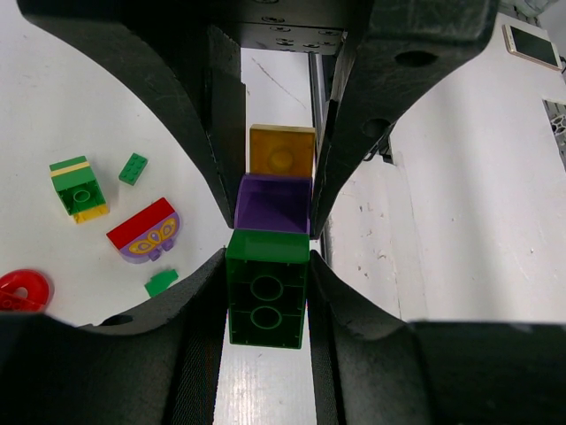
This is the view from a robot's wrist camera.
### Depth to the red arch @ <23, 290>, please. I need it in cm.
It's roughly 30.1cm from the lens.

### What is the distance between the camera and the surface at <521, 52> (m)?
It's roughly 0.711m from the lens.

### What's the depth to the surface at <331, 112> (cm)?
I'd say 9.8cm.

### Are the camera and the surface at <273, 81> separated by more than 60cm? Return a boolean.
false

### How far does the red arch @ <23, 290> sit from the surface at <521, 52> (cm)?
Estimated: 92.6cm.

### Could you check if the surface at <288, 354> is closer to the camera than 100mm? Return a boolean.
false

